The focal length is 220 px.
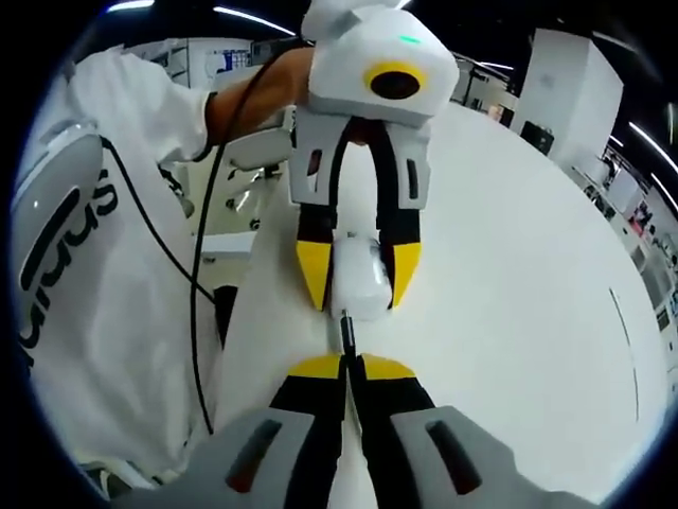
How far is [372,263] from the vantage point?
14.3 centimetres

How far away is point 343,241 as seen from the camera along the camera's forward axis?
15.1 centimetres

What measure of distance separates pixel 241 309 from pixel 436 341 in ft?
0.48

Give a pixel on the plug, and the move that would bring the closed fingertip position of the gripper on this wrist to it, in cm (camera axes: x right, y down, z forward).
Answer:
(345, 326), offset (-1.4, -1.4, 0.4)

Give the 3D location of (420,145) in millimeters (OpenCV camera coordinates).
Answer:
(43, -70, 121)

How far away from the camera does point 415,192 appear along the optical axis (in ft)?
0.43

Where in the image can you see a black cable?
(197,286)

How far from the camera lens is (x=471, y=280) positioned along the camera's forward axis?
7.39 inches

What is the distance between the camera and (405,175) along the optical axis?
12.7 cm

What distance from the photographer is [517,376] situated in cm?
12.5

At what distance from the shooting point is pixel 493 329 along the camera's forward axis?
15.5 centimetres

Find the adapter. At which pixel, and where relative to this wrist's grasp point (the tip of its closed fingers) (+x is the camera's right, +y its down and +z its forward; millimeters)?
(358,278), offset (-6, -43, 9)

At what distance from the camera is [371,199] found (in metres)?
0.25

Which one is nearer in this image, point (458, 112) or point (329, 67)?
point (329, 67)

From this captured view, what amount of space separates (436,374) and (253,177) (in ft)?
5.39

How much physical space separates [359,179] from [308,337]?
0.21 metres

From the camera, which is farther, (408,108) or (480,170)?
(480,170)

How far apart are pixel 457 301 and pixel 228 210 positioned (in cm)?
140.2

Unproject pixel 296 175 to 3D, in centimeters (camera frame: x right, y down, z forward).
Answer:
(-3.1, -4.7, 11.9)

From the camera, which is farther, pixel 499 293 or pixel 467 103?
pixel 467 103
